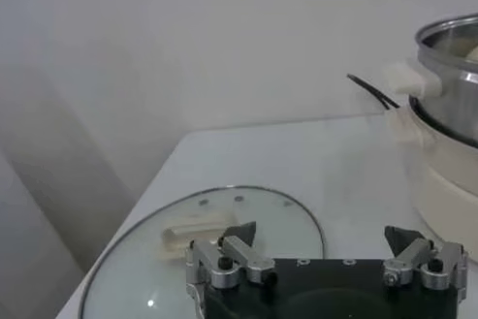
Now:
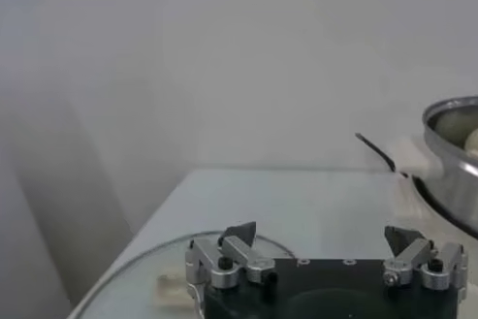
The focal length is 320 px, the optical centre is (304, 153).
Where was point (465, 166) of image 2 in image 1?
[466, 74]
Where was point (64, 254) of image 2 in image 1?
[71, 235]
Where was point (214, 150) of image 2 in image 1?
[205, 112]
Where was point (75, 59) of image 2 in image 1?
[42, 30]
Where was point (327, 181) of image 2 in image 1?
[323, 130]
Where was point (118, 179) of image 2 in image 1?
[112, 154]
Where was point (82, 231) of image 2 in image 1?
[85, 210]
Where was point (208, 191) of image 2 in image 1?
[204, 153]
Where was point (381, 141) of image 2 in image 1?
[374, 83]
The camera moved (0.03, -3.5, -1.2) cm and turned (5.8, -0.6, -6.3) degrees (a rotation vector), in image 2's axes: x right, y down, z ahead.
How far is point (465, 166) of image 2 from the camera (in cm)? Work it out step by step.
Same point in image 1: (466, 74)
Lens distortion: small
Corrected for the turn = (466, 74) rotated by (-5.8, 0.6, 6.3) degrees = (473, 125)
Shift in y = 125 - 166 = -41 px
Pixels from centre = 125 - 153 = -28 px
Depth = (focal length * move down - pixels from centre * move ahead) / shift = (320 * (-3.5) - (-28) * (-1.2)) / (-41) = (-1120 - 33.6) / (-41) = -1153.6 / (-41) = 28.1 cm
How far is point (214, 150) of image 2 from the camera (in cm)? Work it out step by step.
Same point in image 1: (205, 112)
Lens distortion: small
Corrected for the turn = (205, 112) rotated by (-5.8, 0.6, 6.3) degrees = (213, 134)
Shift in y = 134 - 150 = -16 px
Pixels from centre = 134 - 153 = -19 px
Depth = (focal length * move down - pixels from centre * move ahead) / shift = (320 * (-3.5) - (-19) * (-1.2)) / (-16) = (-1120 - 22.8) / (-16) = -1142.8 / (-16) = 71.4 cm
